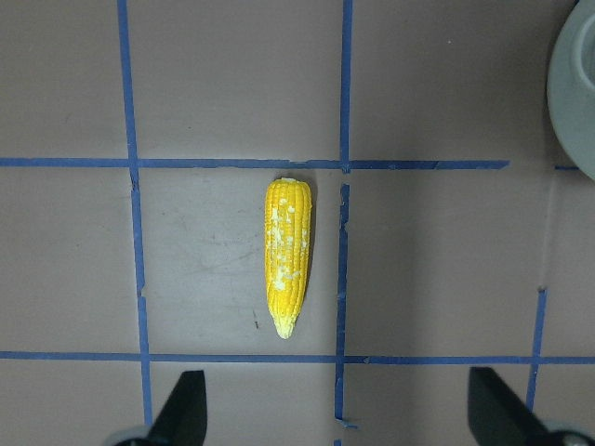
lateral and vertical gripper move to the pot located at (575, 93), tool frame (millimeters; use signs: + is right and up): (263, 158)
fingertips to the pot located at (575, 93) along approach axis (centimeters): 29.4
